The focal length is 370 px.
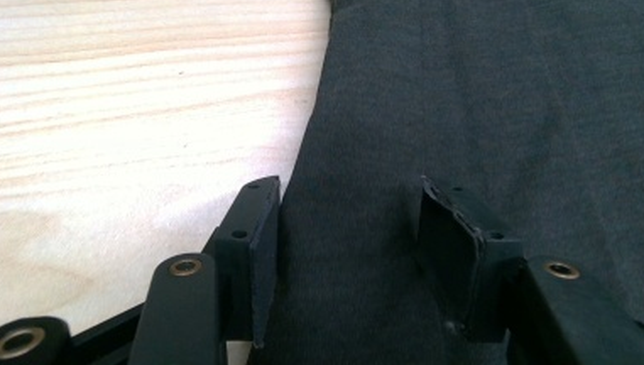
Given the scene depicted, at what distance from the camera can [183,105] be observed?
0.414ft

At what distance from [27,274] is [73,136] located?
1.73 inches

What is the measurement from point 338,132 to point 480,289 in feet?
0.173

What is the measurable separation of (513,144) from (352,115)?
5.9 cm

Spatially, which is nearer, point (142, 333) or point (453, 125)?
point (142, 333)

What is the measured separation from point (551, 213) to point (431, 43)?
7.5 cm

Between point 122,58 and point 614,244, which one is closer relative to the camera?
point 614,244

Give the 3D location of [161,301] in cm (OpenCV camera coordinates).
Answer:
(-2.7, 2.0, 6.0)

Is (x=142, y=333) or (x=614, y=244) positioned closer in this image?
(x=142, y=333)

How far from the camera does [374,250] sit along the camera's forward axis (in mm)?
90

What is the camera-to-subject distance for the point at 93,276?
0.321 ft

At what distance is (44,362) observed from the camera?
2.06 inches

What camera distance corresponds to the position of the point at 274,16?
5.97 inches

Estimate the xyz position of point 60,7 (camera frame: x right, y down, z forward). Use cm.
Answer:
(-9.9, -6.6, 13.9)

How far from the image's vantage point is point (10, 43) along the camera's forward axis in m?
0.129

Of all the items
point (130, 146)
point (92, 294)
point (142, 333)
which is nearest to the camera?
point (142, 333)

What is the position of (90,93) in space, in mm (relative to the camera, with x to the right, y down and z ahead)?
(-78, -30, 124)

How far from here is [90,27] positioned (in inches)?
5.36

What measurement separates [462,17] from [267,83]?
88 mm

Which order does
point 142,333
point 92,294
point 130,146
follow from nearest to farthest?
point 142,333 → point 92,294 → point 130,146

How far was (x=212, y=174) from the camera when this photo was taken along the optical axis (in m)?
0.116

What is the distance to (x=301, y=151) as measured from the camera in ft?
0.323

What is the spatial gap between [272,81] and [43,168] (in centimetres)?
7.8
